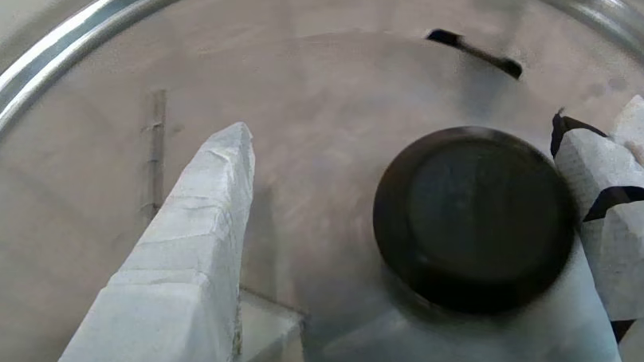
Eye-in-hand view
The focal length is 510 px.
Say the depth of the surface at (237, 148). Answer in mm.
115 mm
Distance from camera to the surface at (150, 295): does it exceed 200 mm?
no
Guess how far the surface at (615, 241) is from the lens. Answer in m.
0.089 m
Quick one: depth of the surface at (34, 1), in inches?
7.9 in
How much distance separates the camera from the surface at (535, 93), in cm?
14.0 cm
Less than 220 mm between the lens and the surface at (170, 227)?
yes
